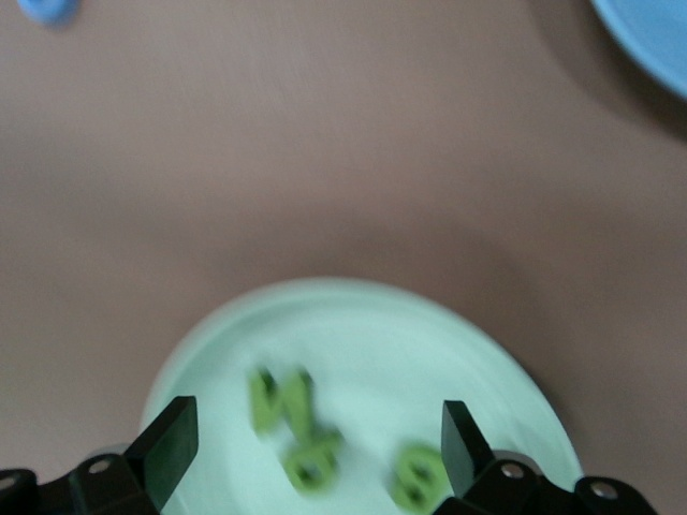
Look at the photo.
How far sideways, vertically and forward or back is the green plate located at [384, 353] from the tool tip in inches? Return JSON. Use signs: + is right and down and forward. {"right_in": 1.1, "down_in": -0.7, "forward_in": 1.0}
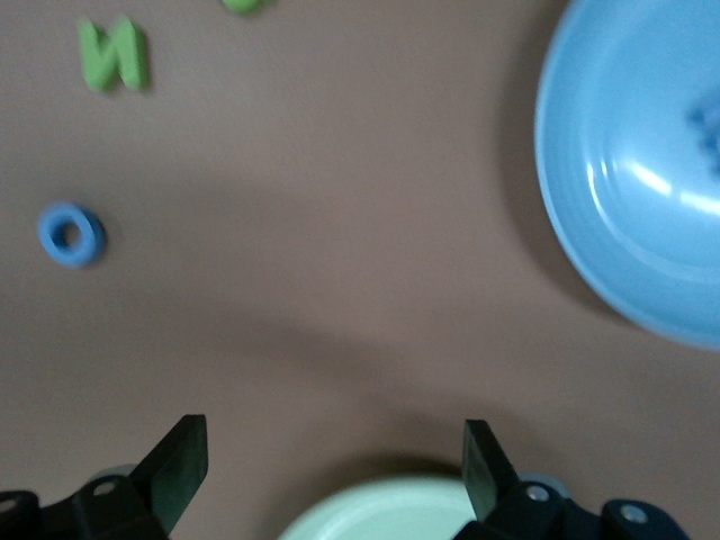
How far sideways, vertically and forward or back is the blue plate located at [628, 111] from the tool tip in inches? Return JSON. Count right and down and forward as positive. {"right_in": 5.3, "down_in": -5.3, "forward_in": 2.0}
